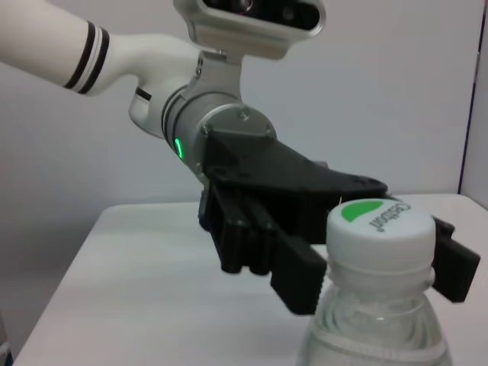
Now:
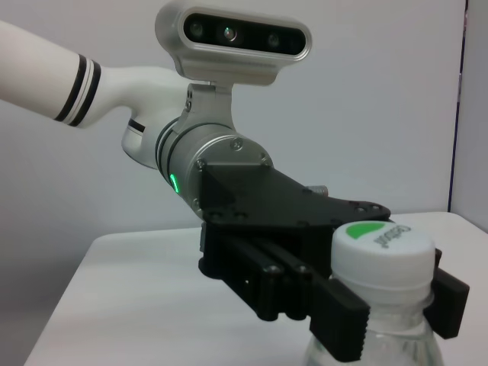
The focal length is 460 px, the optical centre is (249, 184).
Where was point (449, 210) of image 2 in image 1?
[459, 193]
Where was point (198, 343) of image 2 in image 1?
[200, 314]
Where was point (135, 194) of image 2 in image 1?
[143, 166]
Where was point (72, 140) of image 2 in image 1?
[81, 109]
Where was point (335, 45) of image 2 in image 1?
[350, 19]
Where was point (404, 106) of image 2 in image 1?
[419, 85]
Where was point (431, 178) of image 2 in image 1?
[442, 160]
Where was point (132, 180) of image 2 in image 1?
[140, 151]
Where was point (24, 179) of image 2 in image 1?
[33, 146]
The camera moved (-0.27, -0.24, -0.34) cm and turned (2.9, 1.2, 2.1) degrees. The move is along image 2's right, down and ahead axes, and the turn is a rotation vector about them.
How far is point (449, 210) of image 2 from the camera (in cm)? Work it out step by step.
In image 1: (459, 193)
Lens distortion: small
Without the rotation = (459, 193) rotated by (-2.9, -1.2, -2.1) degrees = (448, 209)
Disparity in x = 448 - 449 = -1 px, too small to triangulate
Depth by eye ≈ 80.6 cm
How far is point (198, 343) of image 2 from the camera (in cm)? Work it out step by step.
In image 1: (200, 314)
Lens distortion: small
Without the rotation = (200, 314) rotated by (-2.9, -1.2, -2.1) degrees = (195, 342)
Disparity in x = 195 - 198 = -3 px, too small to triangulate
Depth by eye ≈ 46.6 cm
